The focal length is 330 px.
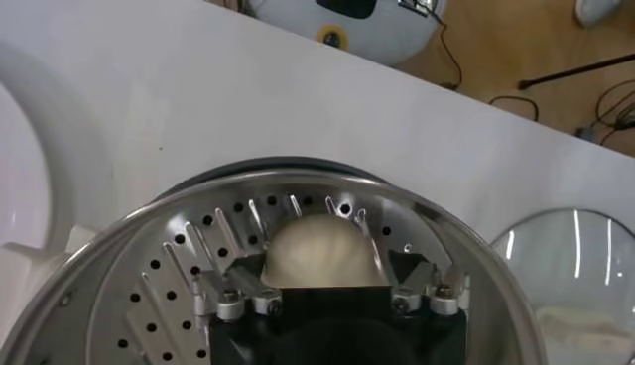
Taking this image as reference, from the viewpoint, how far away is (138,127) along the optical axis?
347 millimetres

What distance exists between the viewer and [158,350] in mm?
232

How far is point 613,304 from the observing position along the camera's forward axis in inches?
17.41

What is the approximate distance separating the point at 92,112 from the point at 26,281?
231mm

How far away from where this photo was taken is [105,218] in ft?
1.173

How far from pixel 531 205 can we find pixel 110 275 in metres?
0.449

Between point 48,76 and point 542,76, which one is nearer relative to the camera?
point 48,76

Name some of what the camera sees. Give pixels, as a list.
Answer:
- bun (317, 253)

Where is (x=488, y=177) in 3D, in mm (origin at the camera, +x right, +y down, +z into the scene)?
(204, -14, 394)

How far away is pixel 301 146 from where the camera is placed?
0.368 metres

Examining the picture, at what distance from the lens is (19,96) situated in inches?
12.93

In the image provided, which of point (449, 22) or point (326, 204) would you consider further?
point (449, 22)

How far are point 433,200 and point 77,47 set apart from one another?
0.418m

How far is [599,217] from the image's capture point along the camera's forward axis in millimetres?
421

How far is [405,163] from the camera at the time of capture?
0.381 metres

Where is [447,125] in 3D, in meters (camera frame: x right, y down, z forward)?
(0.147, -0.072, 0.375)

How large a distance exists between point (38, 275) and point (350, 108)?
29.9 centimetres
